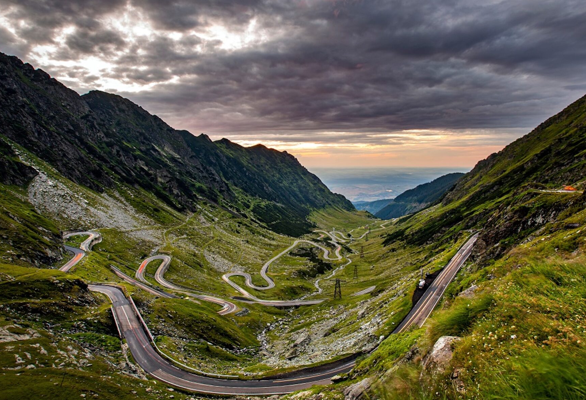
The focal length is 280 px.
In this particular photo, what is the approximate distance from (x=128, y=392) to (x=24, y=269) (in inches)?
1622

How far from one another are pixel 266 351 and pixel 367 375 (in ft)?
160

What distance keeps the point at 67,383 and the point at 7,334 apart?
1286 centimetres

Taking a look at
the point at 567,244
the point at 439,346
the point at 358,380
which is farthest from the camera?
the point at 358,380

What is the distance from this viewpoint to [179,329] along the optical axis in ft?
214

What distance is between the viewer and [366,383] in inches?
972

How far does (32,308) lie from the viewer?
46.7m

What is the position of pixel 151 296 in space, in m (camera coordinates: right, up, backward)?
(-37.54, -26.10, -76.29)

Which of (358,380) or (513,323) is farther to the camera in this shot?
(358,380)

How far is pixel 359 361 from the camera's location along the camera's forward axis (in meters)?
41.1

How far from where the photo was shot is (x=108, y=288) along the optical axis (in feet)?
246

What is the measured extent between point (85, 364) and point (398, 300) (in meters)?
52.8

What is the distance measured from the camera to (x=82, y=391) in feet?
108

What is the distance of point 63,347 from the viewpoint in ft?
133

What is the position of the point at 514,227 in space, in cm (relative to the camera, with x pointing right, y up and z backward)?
(4061, -513, -4799)

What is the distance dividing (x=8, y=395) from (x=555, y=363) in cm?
4382

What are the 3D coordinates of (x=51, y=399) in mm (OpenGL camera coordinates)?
(-25232, -21054, -30377)

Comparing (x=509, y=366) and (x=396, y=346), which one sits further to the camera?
(x=396, y=346)

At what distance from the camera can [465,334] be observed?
922cm

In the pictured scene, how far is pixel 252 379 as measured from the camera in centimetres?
4694

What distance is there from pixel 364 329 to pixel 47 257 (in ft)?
283

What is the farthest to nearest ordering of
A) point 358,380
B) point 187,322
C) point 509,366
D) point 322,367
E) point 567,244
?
point 187,322, point 322,367, point 358,380, point 567,244, point 509,366

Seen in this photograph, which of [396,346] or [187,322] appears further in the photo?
[187,322]
